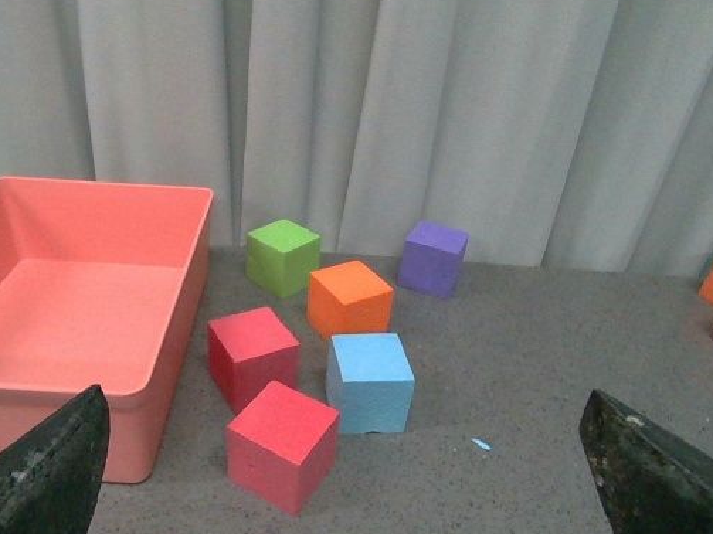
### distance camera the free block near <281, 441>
15.2 in

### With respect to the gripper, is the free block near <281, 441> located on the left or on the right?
left

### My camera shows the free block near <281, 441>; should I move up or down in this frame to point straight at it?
down

